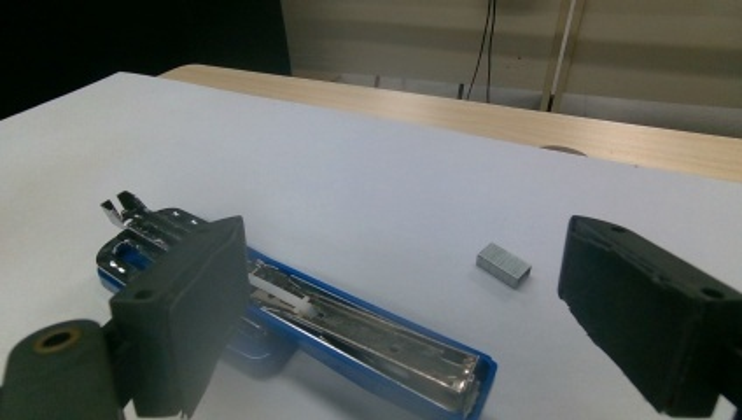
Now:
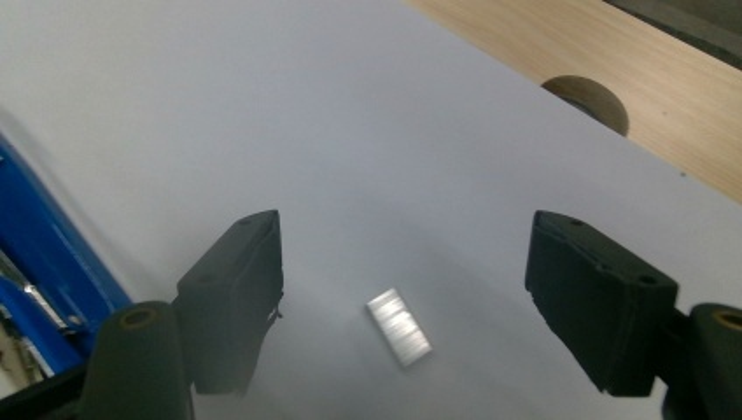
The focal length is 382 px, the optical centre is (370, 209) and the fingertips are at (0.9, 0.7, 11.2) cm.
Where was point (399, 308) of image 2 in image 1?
[500, 247]
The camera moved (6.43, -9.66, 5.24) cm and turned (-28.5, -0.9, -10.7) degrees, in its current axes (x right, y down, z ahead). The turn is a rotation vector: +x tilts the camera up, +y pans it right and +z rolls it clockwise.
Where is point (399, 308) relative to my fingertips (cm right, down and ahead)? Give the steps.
In image 1: (500, 247)
Lens distortion: small
Corrected for the turn = (500, 247) rotated by (28.5, 0.9, 10.7) degrees = (524, 76)
Disparity in y = 76 - 308 = -232 px
Pixels from centre = 76 - 209 = -133 px
Depth = (focal length * move down - pixels from centre * move ahead) / disparity = (382 * (-9.66) - (-133) * 5.24) / (-232) = (-3690.12 - (-696.92)) / (-232) = -2993.2 / (-232) = 12.9 cm
Right of the camera = (x - centre x) * depth / focal length = (399 - 370) * 12.9 / 382 = 1.0 cm
Down from the camera = (y - centre y) * depth / focal length = (308 - 209) * 12.9 / 382 = 3.3 cm
From the fingertips = (right, down, depth) - fingertips = (1.0, 3.3, 12.9) - (0.9, 0.7, 11.2) = (0.1, 2.6, 1.7) cm
Between the fingers? no
